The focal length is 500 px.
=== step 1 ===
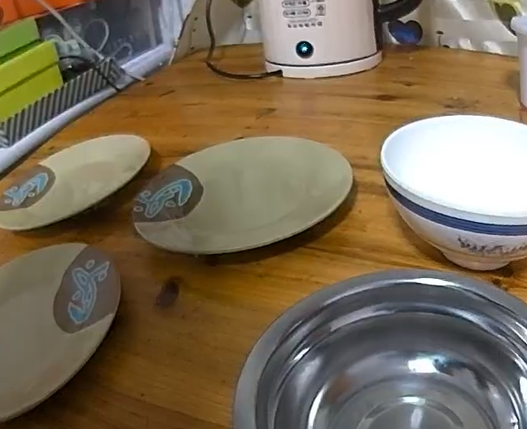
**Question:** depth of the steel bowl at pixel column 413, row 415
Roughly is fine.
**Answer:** 19 cm

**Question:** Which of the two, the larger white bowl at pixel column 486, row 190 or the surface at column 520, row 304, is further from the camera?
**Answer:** the larger white bowl at pixel column 486, row 190

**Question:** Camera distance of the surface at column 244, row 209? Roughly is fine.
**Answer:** 33 cm

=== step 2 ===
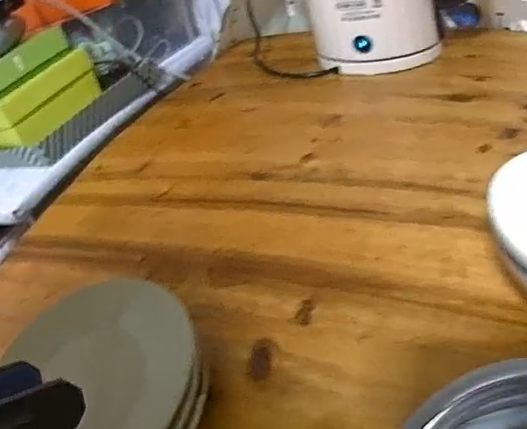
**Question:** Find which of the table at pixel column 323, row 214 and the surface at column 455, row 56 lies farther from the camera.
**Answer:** the surface at column 455, row 56

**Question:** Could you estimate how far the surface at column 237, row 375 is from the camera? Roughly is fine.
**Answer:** 26 cm

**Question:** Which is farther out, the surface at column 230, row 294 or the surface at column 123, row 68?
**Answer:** the surface at column 123, row 68

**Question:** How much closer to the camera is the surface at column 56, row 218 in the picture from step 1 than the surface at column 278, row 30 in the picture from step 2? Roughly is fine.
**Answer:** 40 cm

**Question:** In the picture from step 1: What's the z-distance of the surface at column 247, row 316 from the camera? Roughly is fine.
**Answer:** 26 cm

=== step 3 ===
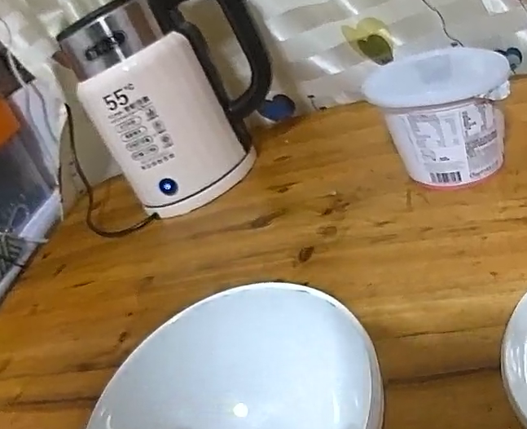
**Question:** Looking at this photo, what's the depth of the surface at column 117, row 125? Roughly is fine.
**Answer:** 49 cm

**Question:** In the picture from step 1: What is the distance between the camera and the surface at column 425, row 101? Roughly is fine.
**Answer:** 48 cm

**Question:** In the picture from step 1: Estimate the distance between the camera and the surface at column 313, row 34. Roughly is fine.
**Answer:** 55 cm

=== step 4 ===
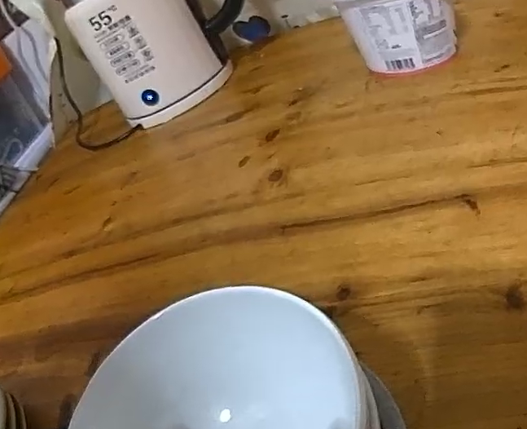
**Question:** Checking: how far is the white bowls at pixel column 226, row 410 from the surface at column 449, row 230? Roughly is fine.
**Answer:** 16 cm

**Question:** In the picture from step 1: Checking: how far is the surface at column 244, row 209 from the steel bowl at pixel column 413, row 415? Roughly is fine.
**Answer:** 19 cm

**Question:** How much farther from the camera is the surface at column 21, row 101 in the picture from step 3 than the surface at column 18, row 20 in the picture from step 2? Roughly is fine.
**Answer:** 15 cm

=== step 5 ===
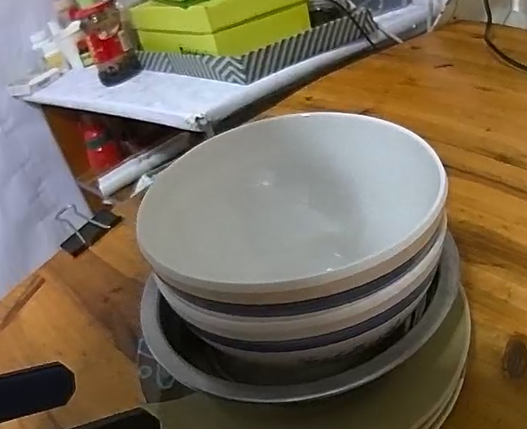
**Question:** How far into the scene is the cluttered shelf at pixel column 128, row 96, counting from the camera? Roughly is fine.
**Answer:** 68 cm

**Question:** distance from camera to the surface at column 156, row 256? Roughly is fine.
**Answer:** 16 cm

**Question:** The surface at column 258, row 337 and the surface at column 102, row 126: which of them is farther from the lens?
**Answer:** the surface at column 102, row 126

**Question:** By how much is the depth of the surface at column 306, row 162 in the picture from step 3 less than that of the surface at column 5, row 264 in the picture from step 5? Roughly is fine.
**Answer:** 59 cm

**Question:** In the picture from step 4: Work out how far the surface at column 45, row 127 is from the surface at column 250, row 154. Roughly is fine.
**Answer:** 63 cm

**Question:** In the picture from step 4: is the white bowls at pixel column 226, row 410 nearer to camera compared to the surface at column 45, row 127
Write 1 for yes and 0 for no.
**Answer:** 1

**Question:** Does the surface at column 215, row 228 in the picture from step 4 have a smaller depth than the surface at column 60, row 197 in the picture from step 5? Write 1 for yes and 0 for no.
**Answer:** 1

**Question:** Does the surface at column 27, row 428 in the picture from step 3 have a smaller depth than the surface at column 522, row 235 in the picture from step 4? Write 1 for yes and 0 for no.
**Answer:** 0

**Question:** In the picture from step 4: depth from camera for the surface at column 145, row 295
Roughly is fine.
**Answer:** 34 cm

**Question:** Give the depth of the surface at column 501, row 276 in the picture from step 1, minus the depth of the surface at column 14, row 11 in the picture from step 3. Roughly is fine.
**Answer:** -33 cm

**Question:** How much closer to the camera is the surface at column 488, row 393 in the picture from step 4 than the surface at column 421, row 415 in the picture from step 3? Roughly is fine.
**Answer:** 5 cm

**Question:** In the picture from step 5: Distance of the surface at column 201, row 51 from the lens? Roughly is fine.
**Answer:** 62 cm

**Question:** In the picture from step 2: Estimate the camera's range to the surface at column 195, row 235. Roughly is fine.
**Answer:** 37 cm

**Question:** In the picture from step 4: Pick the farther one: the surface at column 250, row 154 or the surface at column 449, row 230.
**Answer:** the surface at column 250, row 154

